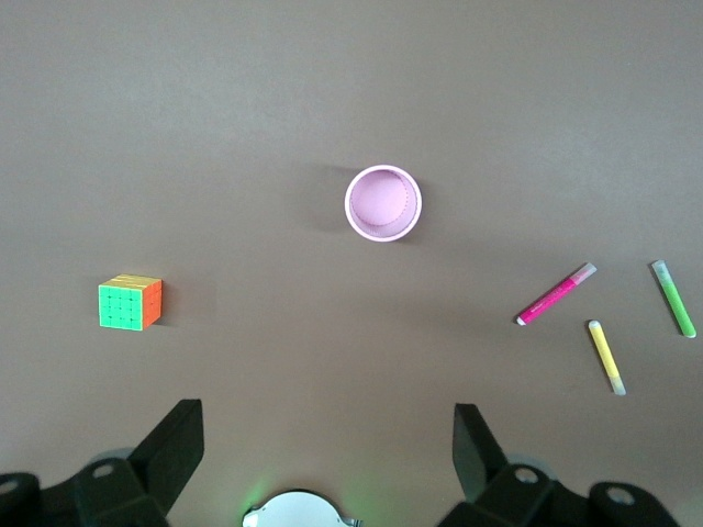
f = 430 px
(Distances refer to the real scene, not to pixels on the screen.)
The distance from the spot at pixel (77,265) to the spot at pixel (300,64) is 17.0 inches.
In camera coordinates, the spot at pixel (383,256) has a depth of 24.3 inches.
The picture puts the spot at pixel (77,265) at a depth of 24.4 inches.
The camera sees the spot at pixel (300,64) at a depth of 22.0 inches.
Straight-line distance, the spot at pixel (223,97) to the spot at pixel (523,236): 18.1 inches.
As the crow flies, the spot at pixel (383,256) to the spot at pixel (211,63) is 13.7 inches.
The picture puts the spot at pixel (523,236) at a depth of 24.0 inches.
